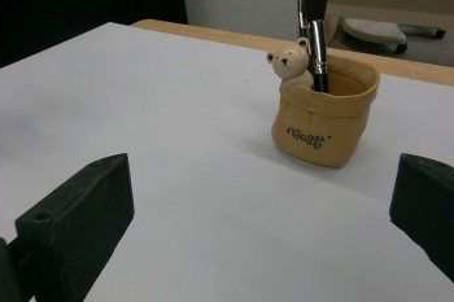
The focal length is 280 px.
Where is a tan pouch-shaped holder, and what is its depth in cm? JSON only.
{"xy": [321, 119], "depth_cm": 22.0}
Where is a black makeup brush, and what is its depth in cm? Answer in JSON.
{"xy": [315, 17], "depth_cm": 24.0}
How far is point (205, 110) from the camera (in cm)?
33.7
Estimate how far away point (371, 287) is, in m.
0.18
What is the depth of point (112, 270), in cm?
19.9
